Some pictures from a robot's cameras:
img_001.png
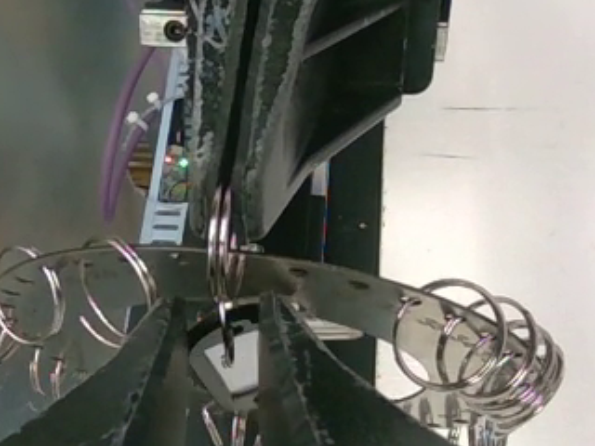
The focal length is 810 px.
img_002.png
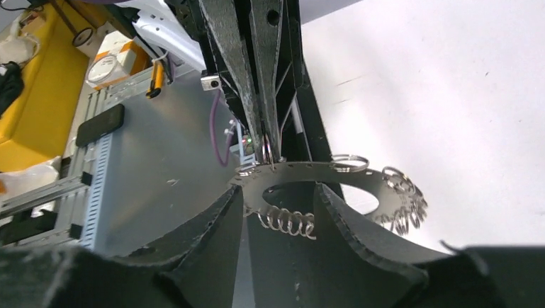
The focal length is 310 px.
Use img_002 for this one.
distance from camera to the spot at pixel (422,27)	0.567 meters
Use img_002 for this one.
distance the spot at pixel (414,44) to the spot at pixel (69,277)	0.633 meters
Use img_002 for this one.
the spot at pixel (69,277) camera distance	0.033 meters
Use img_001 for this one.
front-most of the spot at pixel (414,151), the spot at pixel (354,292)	the spot at pixel (354,292)
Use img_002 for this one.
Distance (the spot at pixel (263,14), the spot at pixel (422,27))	0.508 meters
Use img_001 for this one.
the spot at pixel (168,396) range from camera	0.107 meters
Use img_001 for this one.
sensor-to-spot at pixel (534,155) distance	0.572 meters
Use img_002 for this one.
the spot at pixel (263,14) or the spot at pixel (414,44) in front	the spot at pixel (263,14)
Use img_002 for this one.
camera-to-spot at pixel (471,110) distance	0.458 meters
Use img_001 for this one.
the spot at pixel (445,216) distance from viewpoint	0.554 meters
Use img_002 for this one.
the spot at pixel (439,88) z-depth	0.496 meters
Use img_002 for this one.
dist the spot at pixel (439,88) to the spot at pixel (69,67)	2.595 meters
